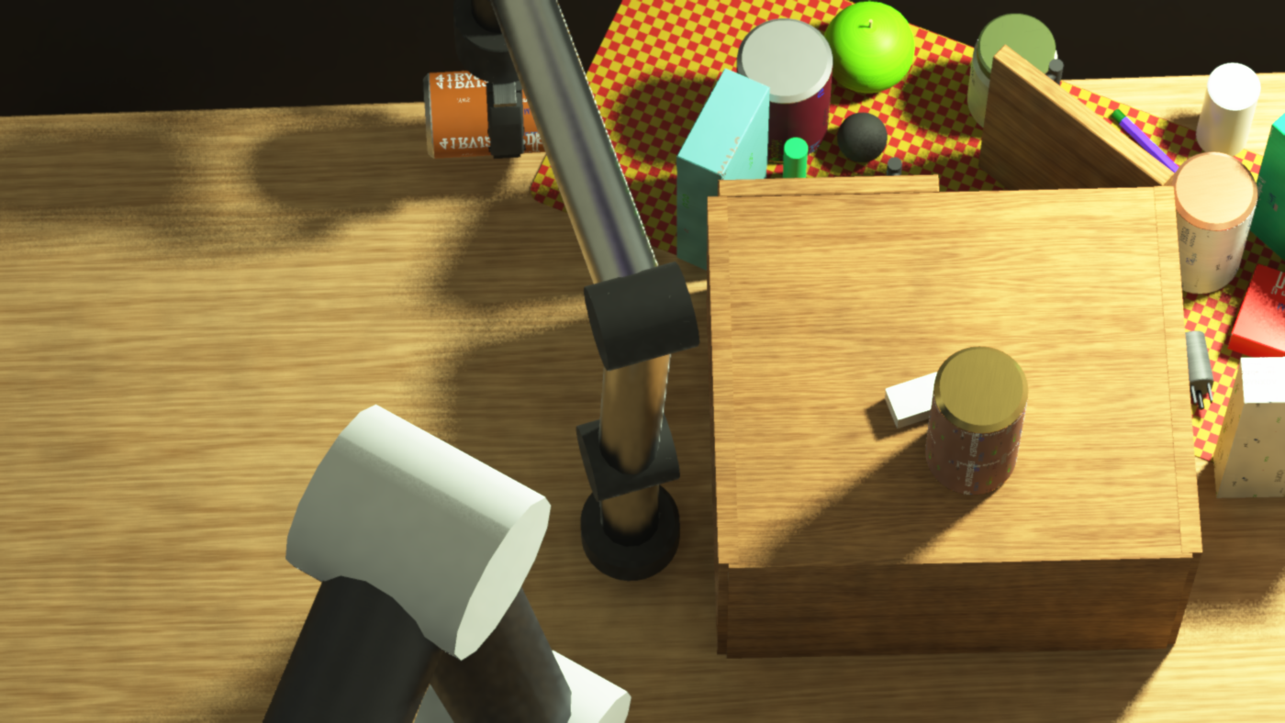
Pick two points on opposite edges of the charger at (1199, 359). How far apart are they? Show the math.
Real span ≈ 6.0 cm
Opposite edges: (1197, 330), (1203, 408)
Apparent span = √((1203 - 1197)² + (408 - 330)²) = 78 px
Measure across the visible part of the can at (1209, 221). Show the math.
Real span ≈ 5.6 cm
Opposite edges: (1177, 225), (1251, 218)
Apparent span = √((1251 - 1177)² + (225 - 218)²) = 74 px
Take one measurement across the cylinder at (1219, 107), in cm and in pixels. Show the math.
Real span ≈ 4.0 cm
Opposite edges: (1202, 103), (1253, 115)
Apparent span = √((1253 - 1202)² + (115 - 103)²) = 52 px
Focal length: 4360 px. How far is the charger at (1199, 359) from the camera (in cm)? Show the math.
Distance from the camera = focal length · real span / apparent span = 4360 · 6.0 / 78 = 335.4 cm
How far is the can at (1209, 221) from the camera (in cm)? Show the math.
Distance from the camera = focal length · real span / apparent span = 4360 · 5.6 / 74 = 329.9 cm
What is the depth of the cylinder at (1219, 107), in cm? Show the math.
Distance from the camera = focal length · real span / apparent span = 4360 · 4.0 / 52 = 335.4 cm
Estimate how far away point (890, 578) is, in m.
3.131
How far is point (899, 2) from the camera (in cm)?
400.8
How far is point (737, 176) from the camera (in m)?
3.302
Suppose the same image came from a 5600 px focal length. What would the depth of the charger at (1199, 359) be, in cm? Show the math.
Distance from the camera = focal length · real span / apparent span = 5600 · 6.0 / 78 = 430.8 cm
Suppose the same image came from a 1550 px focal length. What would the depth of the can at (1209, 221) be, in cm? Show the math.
Distance from the camera = focal length · real span / apparent span = 1550 · 5.6 / 74 = 117.3 cm
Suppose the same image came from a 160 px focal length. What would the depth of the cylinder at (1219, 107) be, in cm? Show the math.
Distance from the camera = focal length · real span / apparent span = 160 · 4.0 / 52 = 12.3 cm
